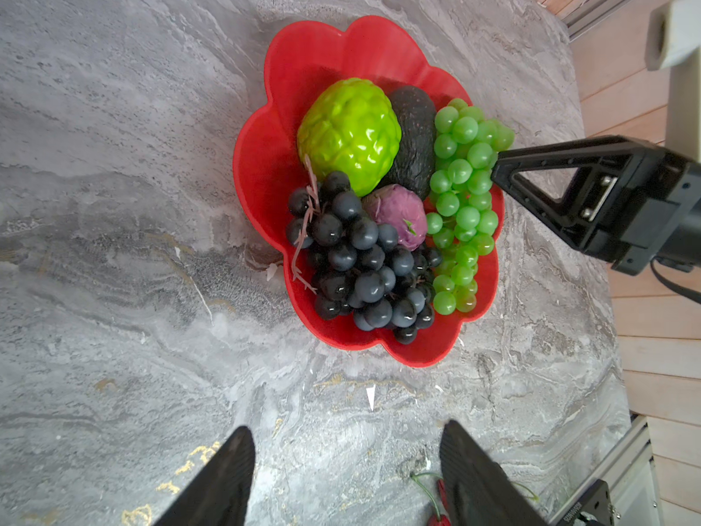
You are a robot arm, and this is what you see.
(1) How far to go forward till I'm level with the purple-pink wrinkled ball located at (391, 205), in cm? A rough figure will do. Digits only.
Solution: 15
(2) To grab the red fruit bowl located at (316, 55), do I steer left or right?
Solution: left
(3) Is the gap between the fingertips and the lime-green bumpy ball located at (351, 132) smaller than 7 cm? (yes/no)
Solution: no
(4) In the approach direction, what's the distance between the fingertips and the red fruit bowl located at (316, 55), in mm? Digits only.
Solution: 192
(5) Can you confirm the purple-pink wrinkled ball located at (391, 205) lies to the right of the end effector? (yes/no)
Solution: yes
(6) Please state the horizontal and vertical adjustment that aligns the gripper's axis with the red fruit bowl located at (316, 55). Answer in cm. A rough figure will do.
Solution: left 2 / up 12
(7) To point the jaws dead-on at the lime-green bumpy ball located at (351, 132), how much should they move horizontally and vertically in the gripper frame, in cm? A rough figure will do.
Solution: right 1 / up 8
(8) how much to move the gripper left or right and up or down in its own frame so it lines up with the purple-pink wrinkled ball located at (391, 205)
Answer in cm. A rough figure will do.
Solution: right 4 / up 3
